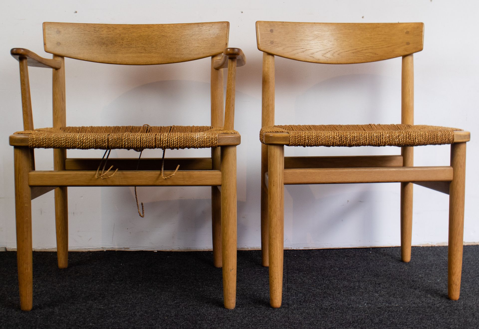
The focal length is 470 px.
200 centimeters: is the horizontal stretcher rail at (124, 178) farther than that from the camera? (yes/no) No.
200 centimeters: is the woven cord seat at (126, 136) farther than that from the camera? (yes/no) No.
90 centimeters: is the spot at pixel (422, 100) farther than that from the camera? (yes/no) Yes.
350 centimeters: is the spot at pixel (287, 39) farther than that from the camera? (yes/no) No.
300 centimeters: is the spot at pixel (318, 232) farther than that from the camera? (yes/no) No.
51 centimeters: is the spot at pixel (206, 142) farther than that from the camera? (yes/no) Yes.
